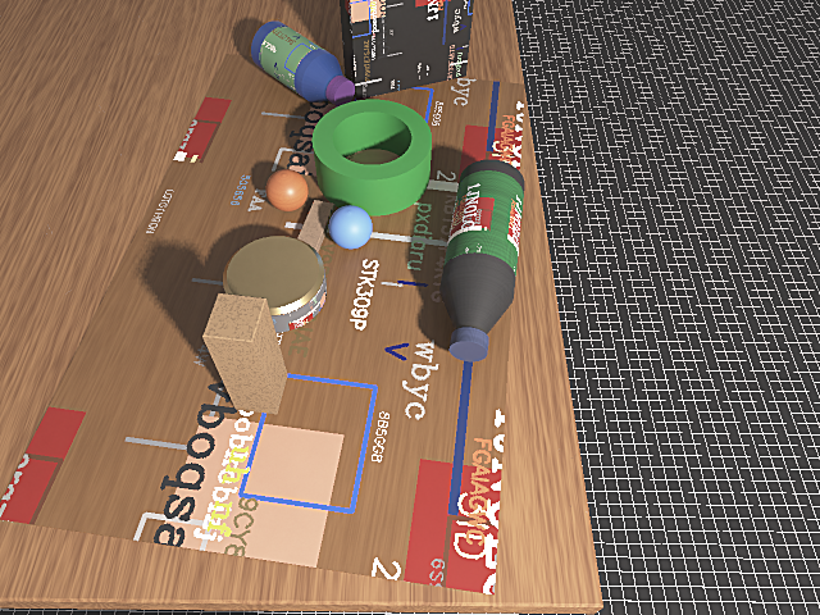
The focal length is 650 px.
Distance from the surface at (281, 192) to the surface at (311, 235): 0.05 metres
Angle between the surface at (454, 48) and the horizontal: 90 degrees
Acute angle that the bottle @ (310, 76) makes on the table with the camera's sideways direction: 44 degrees
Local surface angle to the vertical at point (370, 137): 0 degrees
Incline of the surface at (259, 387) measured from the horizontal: 90 degrees
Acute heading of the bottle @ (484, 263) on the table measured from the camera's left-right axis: 80 degrees
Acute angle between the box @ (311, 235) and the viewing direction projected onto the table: 12 degrees
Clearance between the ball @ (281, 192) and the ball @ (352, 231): 0.04 metres
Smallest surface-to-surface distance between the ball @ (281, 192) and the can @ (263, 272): 0.05 metres
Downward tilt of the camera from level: 55 degrees
